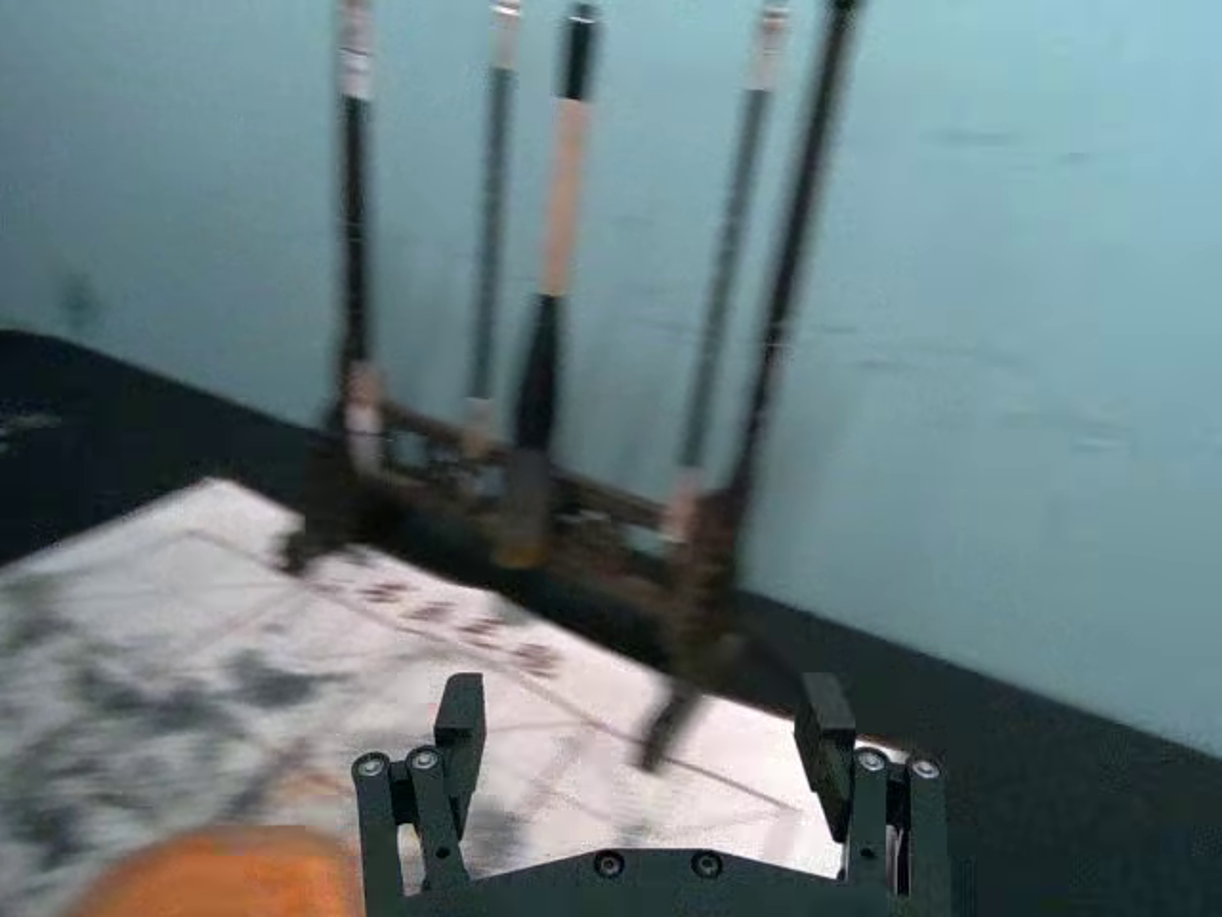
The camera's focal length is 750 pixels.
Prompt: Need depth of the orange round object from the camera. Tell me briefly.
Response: Seen from the camera, the orange round object lies at a depth of 267mm.

